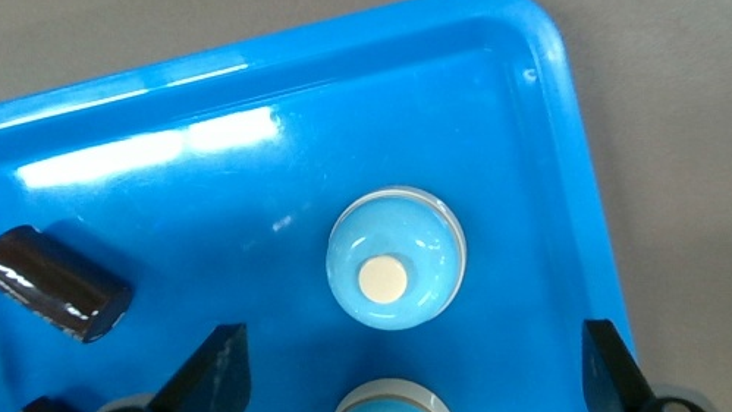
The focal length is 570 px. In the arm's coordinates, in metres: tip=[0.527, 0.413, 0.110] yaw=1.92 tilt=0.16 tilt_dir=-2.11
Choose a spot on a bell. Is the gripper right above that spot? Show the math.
Bell: at (395, 257)
Going straight down, the gripper lands at: (443, 269)
Error right in the picture: about -0.019 m
Error up in the picture: about 0.006 m
Picture right, in the arm's axes = (cos(yaw), sin(yaw)) = (cos(1.92), sin(1.92)) = (-0.342, 0.940)
Picture up, in the arm's axes = (-sin(yaw), cos(yaw)) = (-0.940, -0.342)
Move = error right * picture right + error up * picture up = -0.019 * (-0.342, 0.940) + 0.006 * (-0.940, -0.342) = (0.001, -0.020) m
Target = tip + move = (0.527, 0.413) + (0.001, -0.020) = (0.528, 0.393) m
Length of the move = sqrt(0.001^2 + (-0.020)^2) = 0.02002 m
Lined up (within 0.02 m)? 0.02002 >= 0.02, so no
